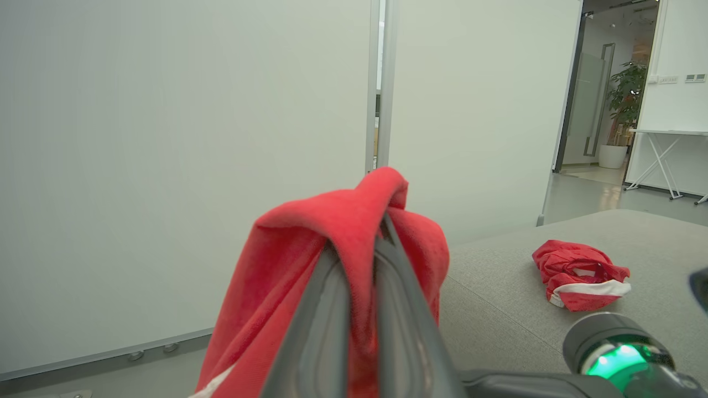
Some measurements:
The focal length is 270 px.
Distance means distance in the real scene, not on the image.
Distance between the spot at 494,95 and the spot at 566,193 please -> 104.4 in
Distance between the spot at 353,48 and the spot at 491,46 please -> 21.9 in
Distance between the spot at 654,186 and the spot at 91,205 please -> 187.5 in
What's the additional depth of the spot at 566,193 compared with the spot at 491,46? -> 77.4 in
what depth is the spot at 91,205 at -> 22.3 in
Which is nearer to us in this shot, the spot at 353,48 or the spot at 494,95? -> the spot at 353,48
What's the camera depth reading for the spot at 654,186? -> 118.6 in
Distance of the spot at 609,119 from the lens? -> 167.0 in
